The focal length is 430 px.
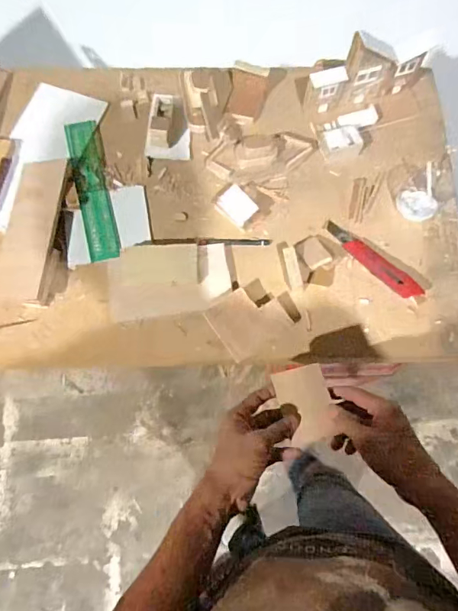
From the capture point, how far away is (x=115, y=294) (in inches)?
25.04

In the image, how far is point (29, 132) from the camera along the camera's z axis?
0.701 metres

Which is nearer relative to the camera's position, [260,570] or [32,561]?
[260,570]

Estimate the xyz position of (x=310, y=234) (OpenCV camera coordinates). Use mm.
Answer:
(128, -111, 676)

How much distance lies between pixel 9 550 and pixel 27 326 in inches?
38.57

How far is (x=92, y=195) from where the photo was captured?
673 mm

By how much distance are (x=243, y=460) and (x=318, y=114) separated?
1.903 ft

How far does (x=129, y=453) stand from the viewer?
131.8 centimetres

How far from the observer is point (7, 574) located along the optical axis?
1.229 m

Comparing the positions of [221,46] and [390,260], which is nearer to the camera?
[390,260]

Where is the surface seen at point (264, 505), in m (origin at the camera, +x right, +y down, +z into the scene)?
(0.101, 0.569, 1.223)

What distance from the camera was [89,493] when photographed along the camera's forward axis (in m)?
1.291

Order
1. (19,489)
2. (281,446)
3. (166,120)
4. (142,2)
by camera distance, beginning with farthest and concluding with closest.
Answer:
(19,489) → (142,2) → (166,120) → (281,446)

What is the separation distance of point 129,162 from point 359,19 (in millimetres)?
863

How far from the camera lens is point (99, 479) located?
1.301 metres

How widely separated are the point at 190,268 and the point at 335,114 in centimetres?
36.9

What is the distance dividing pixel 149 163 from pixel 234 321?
300 mm

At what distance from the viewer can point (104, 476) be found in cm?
130.5

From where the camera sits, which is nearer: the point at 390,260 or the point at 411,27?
the point at 390,260

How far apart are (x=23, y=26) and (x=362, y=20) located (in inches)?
33.56

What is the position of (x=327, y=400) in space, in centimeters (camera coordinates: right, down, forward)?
(11.7, 11.2, 51.0)

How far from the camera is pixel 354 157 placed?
715 millimetres

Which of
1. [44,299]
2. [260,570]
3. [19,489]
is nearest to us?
[260,570]
